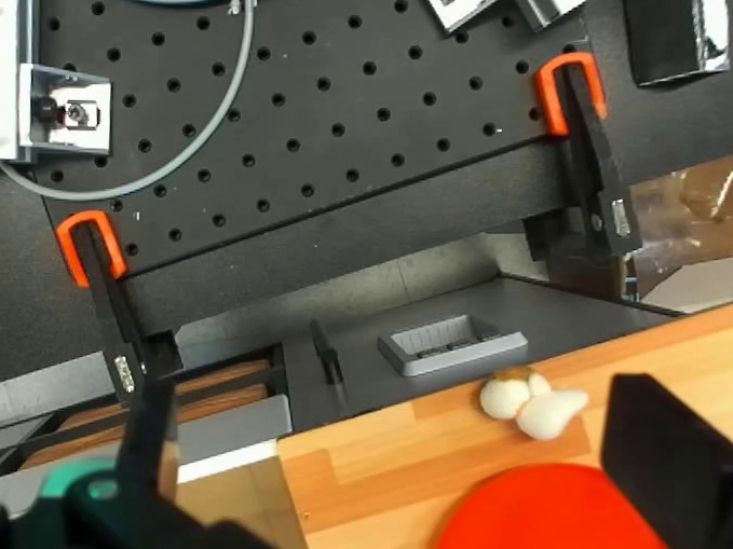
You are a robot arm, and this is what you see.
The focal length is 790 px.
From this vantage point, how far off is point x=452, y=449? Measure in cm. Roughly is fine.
61 centimetres

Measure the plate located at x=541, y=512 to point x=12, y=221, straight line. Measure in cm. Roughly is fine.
46 centimetres

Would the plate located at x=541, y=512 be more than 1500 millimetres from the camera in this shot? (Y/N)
N

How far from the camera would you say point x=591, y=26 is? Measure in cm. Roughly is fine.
60 centimetres

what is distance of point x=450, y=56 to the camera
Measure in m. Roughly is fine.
0.59 metres

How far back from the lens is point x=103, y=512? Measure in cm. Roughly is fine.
10 centimetres

